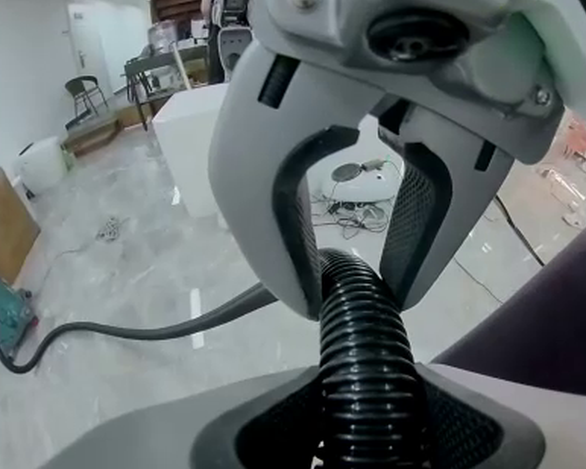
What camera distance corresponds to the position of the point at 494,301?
829 millimetres

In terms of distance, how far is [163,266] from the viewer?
3.871 ft

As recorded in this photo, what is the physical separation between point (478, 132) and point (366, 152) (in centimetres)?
139.1

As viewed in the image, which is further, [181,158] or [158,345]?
[181,158]

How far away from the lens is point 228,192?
11.1 centimetres

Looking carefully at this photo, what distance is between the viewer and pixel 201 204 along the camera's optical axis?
138.3cm

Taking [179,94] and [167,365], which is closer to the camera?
[167,365]

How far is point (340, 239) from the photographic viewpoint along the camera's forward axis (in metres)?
1.187

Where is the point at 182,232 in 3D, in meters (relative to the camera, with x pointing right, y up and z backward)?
(-0.634, 0.015, -1.342)

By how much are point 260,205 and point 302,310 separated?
5.7 cm

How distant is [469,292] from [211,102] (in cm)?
166.2

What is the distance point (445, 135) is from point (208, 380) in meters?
0.979

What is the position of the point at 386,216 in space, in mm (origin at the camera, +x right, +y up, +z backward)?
(514, 110, -1209)

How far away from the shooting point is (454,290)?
91.3cm

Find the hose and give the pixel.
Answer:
(366, 393)

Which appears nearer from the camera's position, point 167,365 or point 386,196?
point 167,365

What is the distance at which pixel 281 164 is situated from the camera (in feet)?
0.334

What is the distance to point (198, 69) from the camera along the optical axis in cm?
297.1
